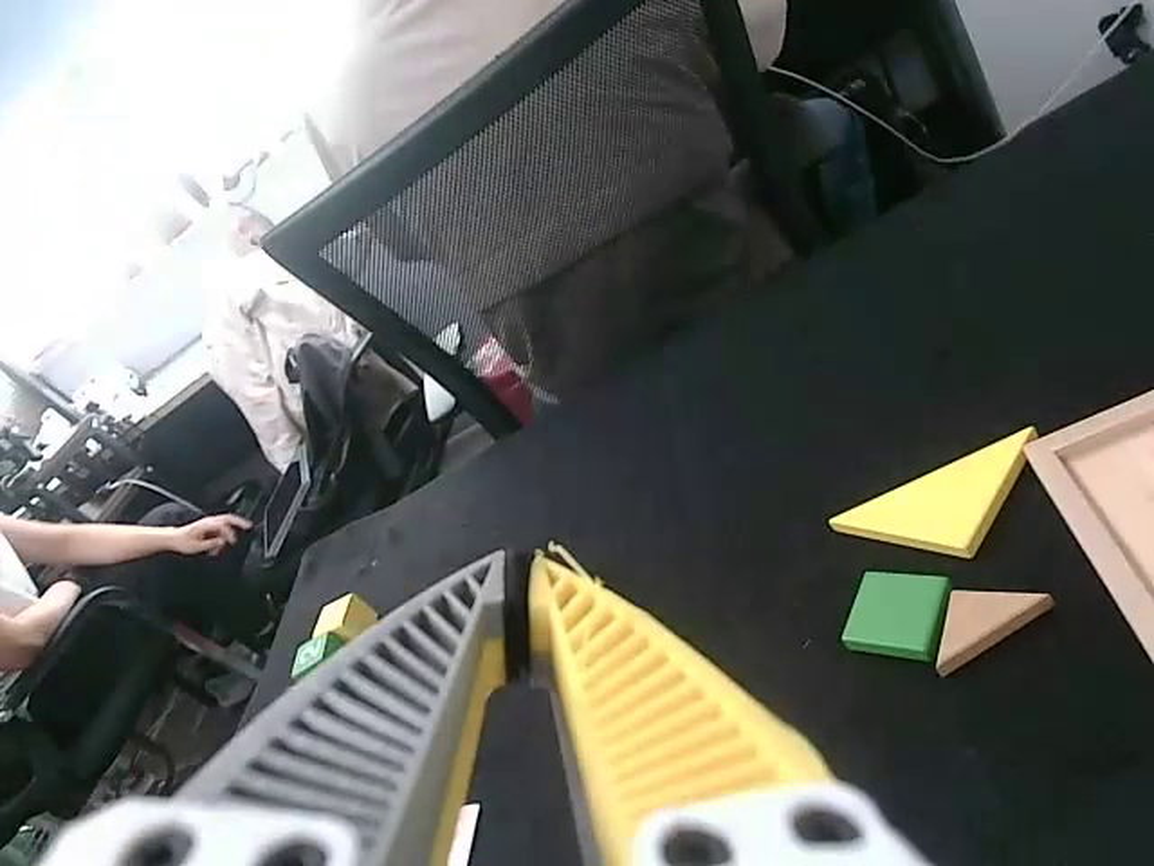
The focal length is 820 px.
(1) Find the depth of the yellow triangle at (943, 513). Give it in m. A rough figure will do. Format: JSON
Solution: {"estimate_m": 0.37}
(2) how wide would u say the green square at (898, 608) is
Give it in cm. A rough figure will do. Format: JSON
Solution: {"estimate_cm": 4}
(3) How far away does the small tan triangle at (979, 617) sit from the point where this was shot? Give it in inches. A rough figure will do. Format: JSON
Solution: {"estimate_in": 13}
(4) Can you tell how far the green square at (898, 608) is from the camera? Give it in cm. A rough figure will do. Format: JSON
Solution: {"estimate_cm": 35}
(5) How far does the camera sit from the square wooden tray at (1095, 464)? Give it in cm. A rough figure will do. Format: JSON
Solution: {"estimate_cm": 35}
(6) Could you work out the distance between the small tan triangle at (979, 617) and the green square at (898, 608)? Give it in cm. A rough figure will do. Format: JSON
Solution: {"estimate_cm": 3}
